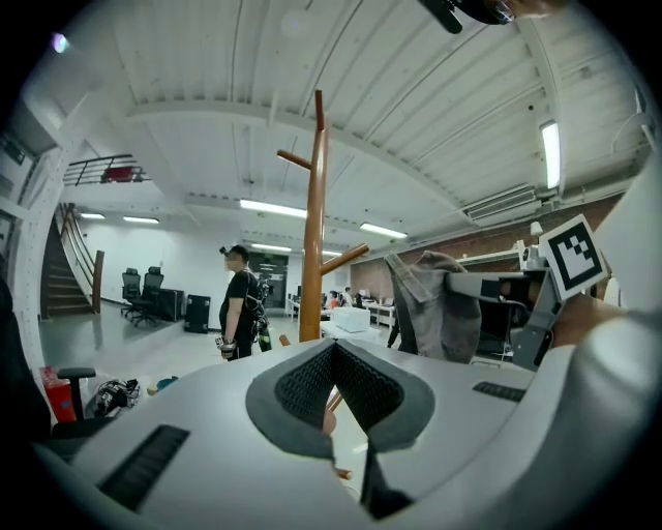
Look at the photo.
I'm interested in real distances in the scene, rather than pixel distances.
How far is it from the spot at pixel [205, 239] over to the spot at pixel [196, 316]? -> Roughly 1.88 metres
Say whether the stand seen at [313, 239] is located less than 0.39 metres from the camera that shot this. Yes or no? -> Yes
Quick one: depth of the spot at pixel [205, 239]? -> Roughly 3.25 metres
